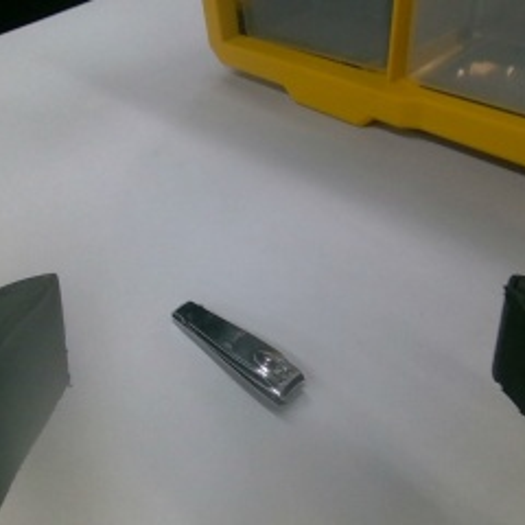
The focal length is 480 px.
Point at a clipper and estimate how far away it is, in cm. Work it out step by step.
Location: (237, 353)
Endpoints: (226, 362), (248, 332)
Size in the image = √((248 − 226)² + (362 − 332)²) = 37 px
Physical size ≈ 1.2 cm
Distance = focal length × physical size / size in the image = 480 × 1.2 / 37 = 15.6 cm
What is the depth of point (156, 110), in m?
0.304
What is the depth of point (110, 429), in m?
0.154
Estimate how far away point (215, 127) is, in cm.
27.8
